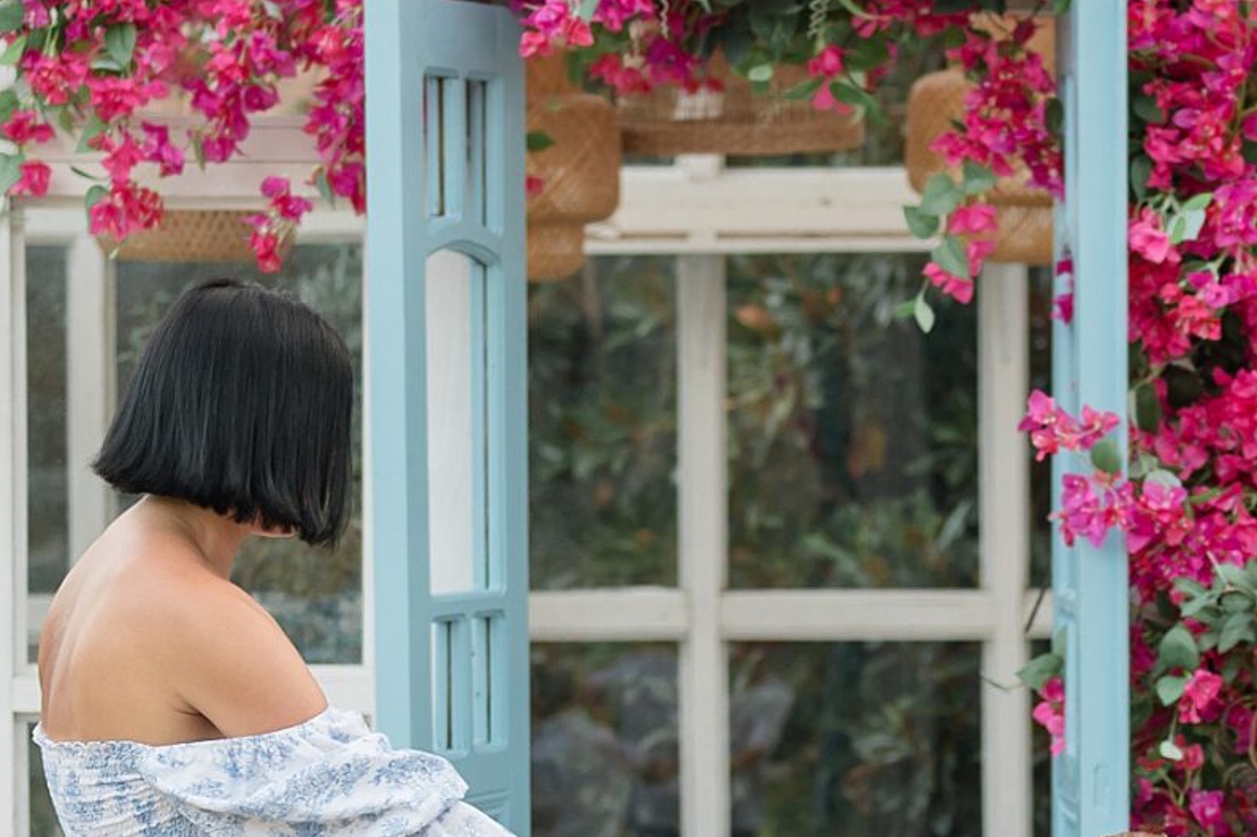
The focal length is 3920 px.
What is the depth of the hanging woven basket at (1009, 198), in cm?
664.5
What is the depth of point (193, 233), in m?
6.73
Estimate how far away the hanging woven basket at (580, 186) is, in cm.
671.5
